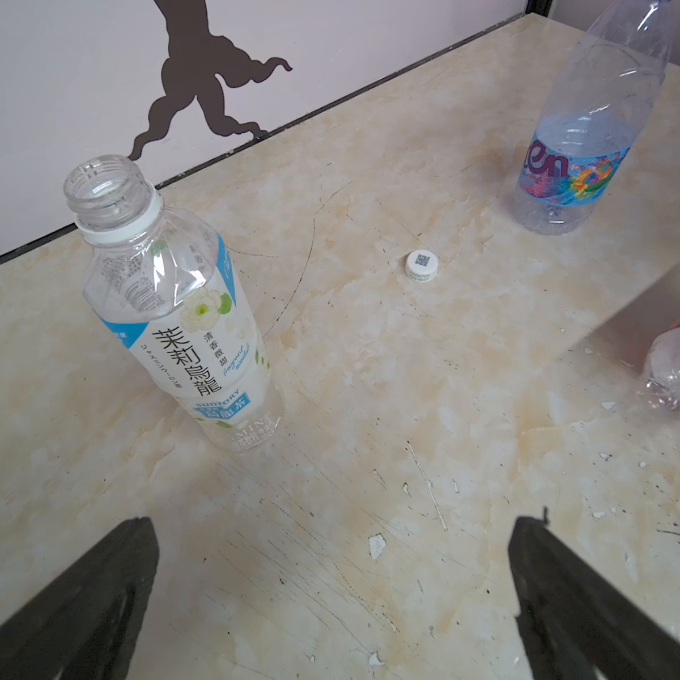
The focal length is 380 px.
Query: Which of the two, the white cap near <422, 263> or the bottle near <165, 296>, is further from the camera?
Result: The white cap.
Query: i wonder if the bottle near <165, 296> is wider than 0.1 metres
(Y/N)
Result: N.
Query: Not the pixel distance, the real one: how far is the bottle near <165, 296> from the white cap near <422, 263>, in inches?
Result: 10.4 inches.
